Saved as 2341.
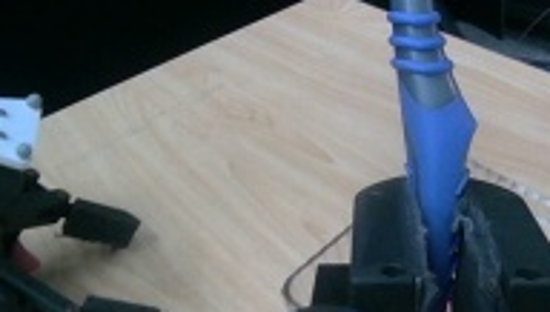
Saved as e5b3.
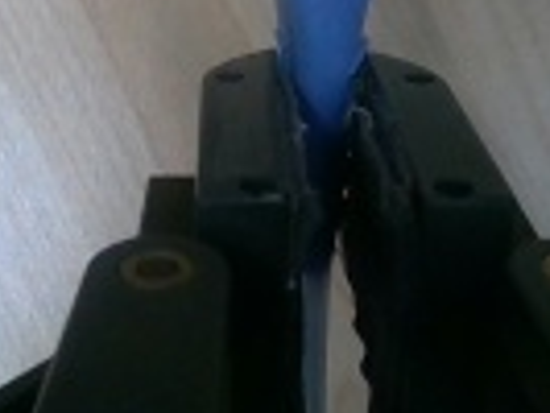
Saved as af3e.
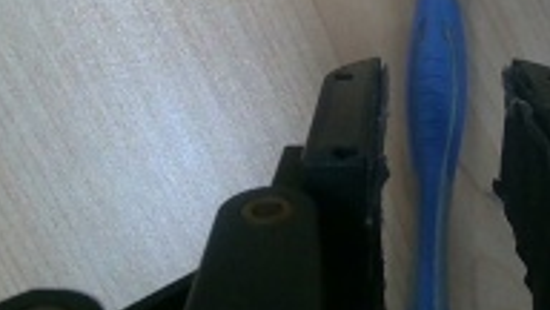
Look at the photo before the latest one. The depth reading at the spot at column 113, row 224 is 0.14 m.
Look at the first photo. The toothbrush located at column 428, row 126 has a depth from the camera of 0.09 m.
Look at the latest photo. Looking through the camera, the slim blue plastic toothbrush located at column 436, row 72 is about 0.12 m away.
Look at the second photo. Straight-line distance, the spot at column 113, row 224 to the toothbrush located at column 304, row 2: 0.06 m.
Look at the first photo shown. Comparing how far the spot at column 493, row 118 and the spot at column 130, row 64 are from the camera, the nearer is the spot at column 493, row 118.
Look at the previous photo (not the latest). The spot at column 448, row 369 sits 0.08 m from the camera.
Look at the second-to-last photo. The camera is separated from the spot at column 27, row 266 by 0.14 m.
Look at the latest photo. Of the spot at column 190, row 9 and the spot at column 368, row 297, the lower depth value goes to the spot at column 368, row 297.
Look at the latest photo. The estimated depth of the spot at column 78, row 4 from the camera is 0.14 m.
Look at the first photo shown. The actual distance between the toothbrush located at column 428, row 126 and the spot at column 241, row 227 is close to 0.32 m.
